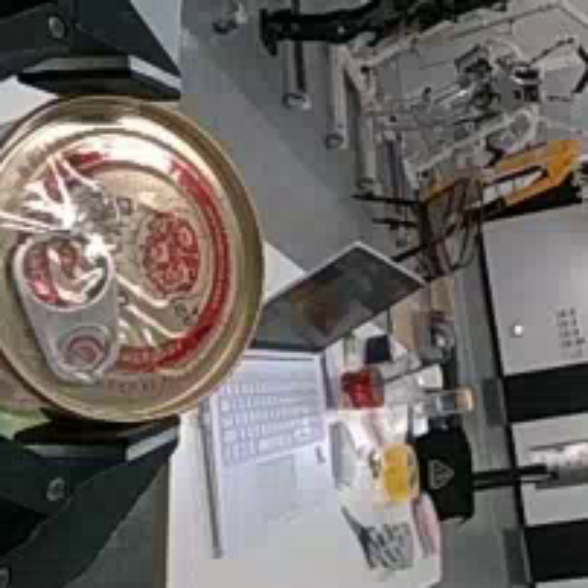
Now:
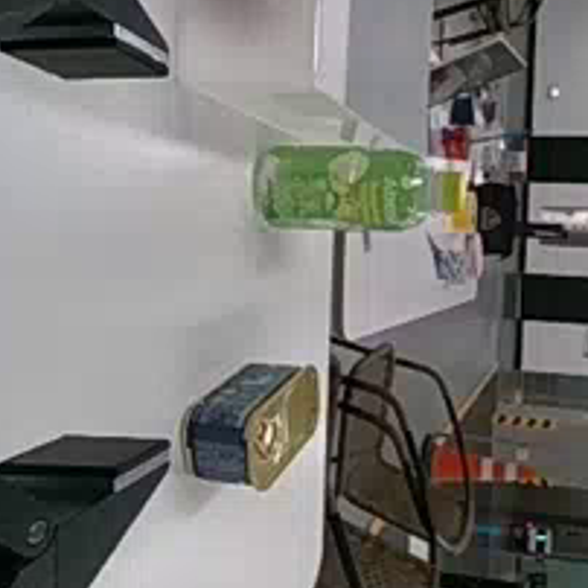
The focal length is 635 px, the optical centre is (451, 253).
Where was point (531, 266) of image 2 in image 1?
[531, 516]
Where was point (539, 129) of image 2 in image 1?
[510, 368]
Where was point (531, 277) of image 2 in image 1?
[534, 530]
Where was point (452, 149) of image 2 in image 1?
[360, 396]
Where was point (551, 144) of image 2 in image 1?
[525, 380]
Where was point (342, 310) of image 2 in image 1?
out of view
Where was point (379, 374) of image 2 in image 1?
out of view
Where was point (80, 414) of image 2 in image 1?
out of view
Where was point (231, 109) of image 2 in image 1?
out of view
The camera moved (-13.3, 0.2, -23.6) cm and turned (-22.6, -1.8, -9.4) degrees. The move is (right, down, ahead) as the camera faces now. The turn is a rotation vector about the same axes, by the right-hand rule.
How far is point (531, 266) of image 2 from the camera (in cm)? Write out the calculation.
In image 1: (531, 516)
Lens distortion: small
Without the rotation = (531, 516) rotated by (22.6, 1.8, 9.4) degrees = (523, 263)
Shift in x = 523 - 531 = -8 px, too small to triangulate
Depth ~ 758.9 cm
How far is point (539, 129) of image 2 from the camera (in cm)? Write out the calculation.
In image 1: (510, 368)
Lens distortion: small
Without the rotation = (510, 368) rotated by (22.6, 1.8, 9.4) degrees = (532, 125)
Shift in x = 532 - 539 = -7 px, too small to triangulate
Depth ~ 750.3 cm
